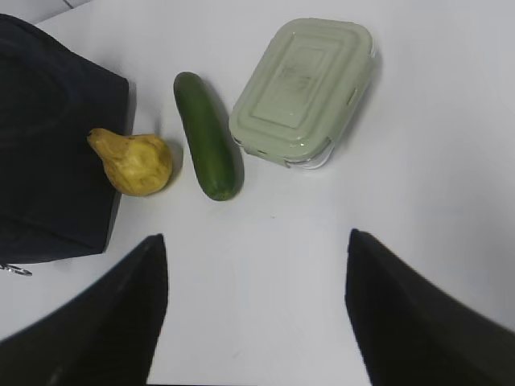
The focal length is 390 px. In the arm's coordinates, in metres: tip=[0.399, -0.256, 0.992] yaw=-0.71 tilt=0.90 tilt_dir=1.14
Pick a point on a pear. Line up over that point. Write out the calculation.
Pear: pixel (136, 162)
Spot straight below the gripper: (342, 319)
Error right in the image ≈ -0.183 m
Error up in the image ≈ 0.153 m
Image right, in the arm's axes = (cos(yaw), sin(yaw)) = (cos(-0.71), sin(-0.71)) = (0.758, -0.652)
Image up, in the arm's axes = (-sin(yaw), cos(yaw)) = (0.652, 0.758)
Move = error right × image right + error up × image up = -0.183 × (0.758, -0.652) + 0.153 × (0.652, 0.758) = (-0.039, 0.235) m
Goal = tip + move = (0.399, -0.256) + (-0.039, 0.235) = (0.360, -0.021) m
Length of the move = √((-0.039)² + 0.235²) = 0.238 m
Lined up before the move (within 0.02 m)? 0.238 ≥ 0.02, so no
